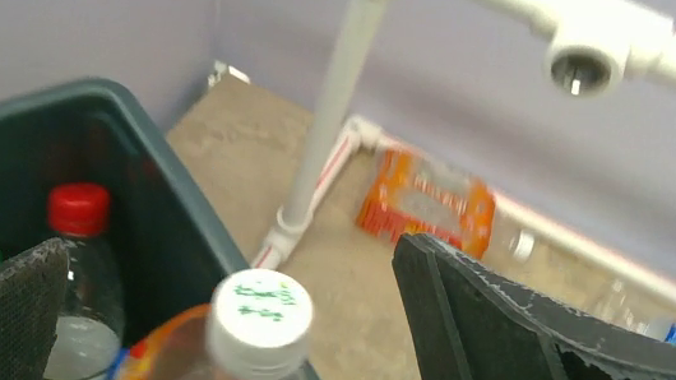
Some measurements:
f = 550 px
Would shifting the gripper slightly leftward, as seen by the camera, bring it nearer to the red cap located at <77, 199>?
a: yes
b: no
a
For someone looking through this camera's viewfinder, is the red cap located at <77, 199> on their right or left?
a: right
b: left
b
